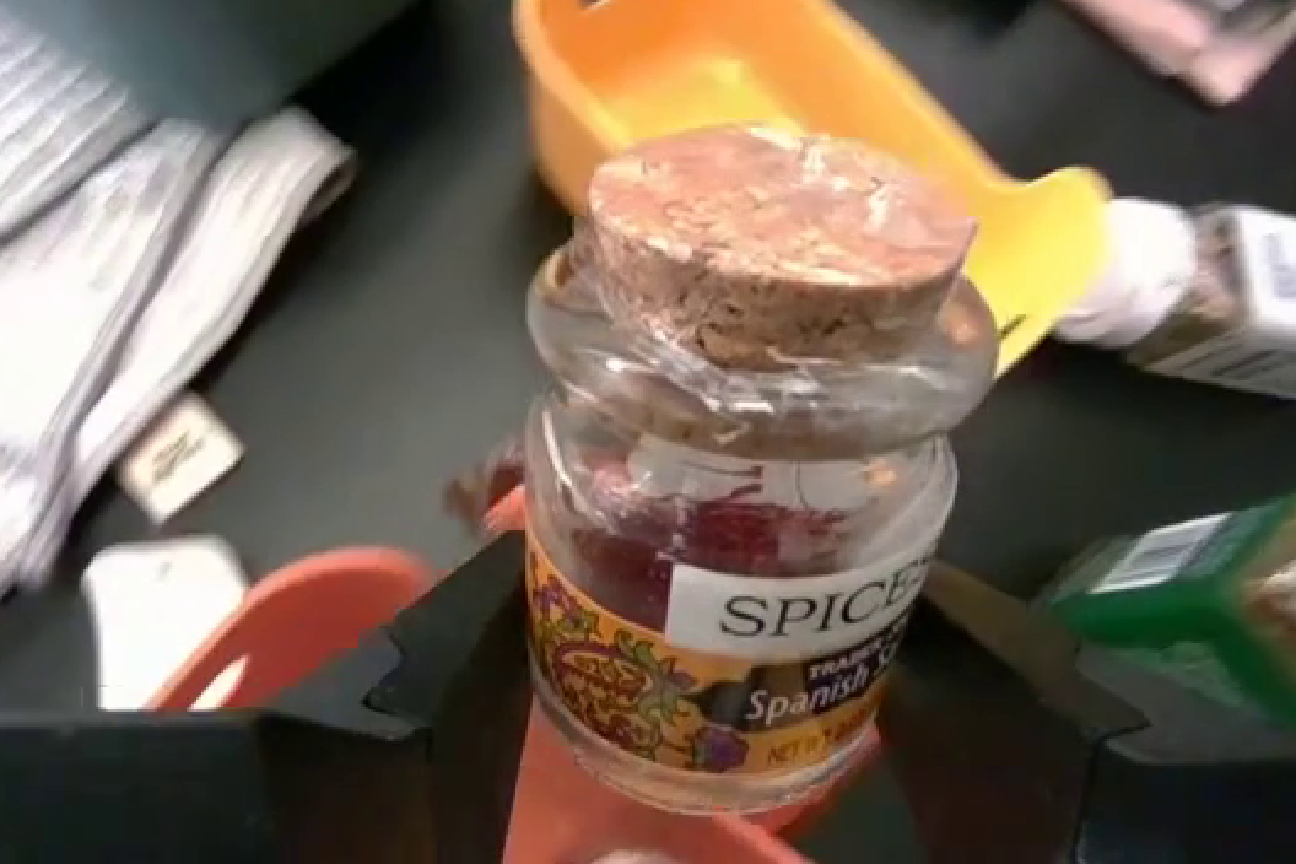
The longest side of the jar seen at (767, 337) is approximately 2.7 in.
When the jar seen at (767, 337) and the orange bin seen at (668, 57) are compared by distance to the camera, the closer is the jar.
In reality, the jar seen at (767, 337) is 1.5 in wide.
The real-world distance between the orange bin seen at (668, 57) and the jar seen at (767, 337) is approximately 9.4 in.
